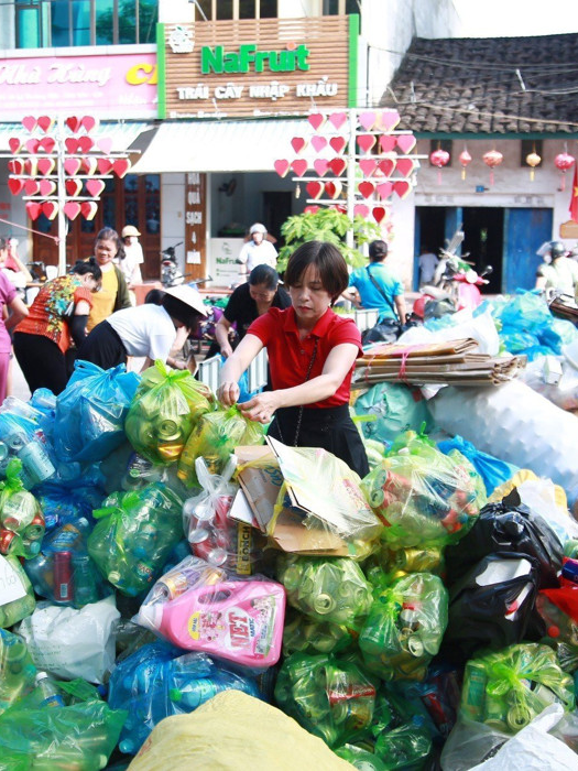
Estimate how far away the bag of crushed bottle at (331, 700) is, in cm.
287.5
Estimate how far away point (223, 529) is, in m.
3.074
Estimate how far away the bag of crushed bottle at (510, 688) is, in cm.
282.6
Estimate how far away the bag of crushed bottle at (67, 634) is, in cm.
309.2
